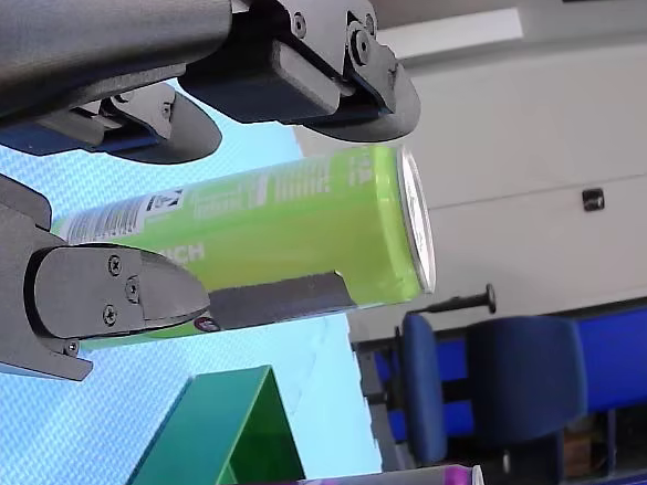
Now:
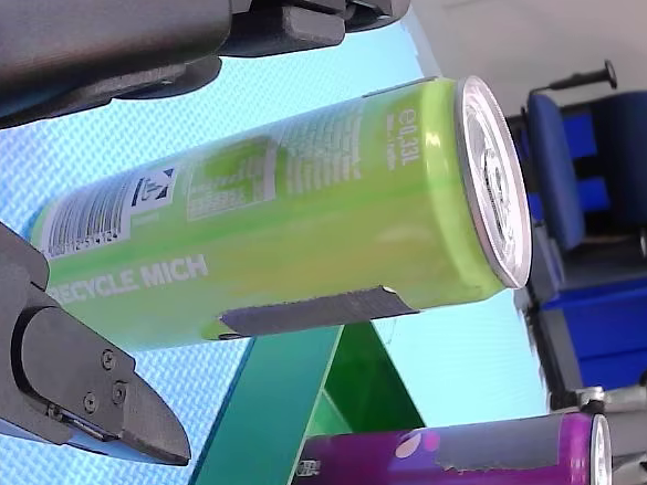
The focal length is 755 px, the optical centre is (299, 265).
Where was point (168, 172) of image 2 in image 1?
[178, 191]
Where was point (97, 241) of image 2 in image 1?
[113, 234]
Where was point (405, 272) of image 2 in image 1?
[353, 259]
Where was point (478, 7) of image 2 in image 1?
hidden
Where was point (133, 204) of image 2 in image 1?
[147, 210]
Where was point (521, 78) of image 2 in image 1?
hidden
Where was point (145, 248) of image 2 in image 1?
[155, 238]
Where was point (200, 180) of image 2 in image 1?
[206, 194]
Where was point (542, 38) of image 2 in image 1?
hidden
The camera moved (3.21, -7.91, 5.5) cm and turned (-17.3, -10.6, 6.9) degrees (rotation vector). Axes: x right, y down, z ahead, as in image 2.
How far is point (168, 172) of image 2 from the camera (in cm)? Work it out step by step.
Match in image 1: (178, 191)
Lens distortion: small
With the camera's turn undone = (178, 191) rotated by (17.3, 10.6, -6.9) degrees = (293, -43)
Shift in y = -43 - 172 = -215 px
Pixels from centre = -43 - 265 = -308 px
Depth = (focal length * move down - pixels from centre * move ahead) / shift = (755 * (-7.91) - (-308) * 5.5) / (-215) = (-5972.05 - (-1694)) / (-215) = -4278.05 / (-215) = 19.9 cm
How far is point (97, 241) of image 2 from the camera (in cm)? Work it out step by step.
Match in image 1: (113, 234)
Lens distortion: too large to triangulate
Depth by eye ~ 20.3 cm
